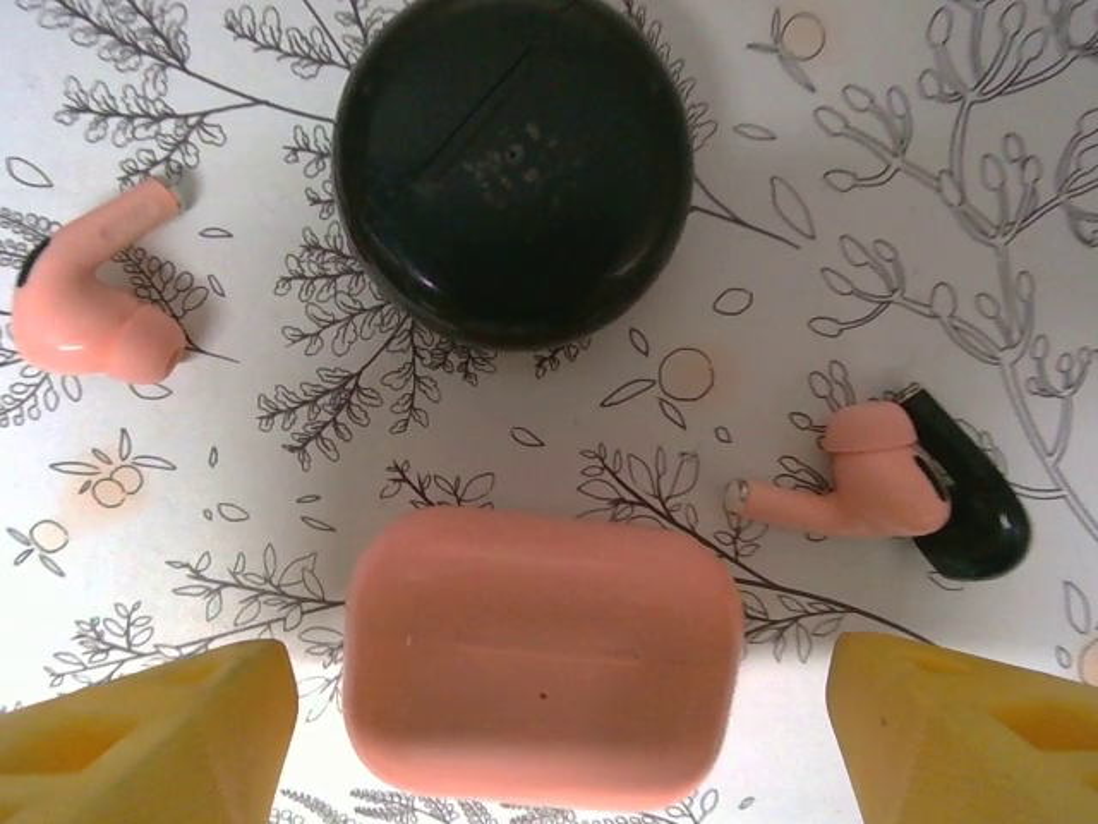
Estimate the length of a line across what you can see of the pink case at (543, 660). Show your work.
True span ≈ 5.4 cm
Edge pixels: (345, 642), (735, 678)
Apparent span = √((735 − 345)² + (678 − 642)²) = 392 px
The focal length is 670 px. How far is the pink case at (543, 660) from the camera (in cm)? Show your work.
Depth = focal length × true span ÷ apparent span = 670 × 5.4 ÷ 392 = 9.2 cm
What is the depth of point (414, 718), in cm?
9.0
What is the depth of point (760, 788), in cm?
12.0
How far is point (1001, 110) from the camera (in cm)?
10.5
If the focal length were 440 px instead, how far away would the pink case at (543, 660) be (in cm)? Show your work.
Depth = focal length × true span ÷ apparent span = 440 × 5.4 ÷ 392 = 6.1 cm
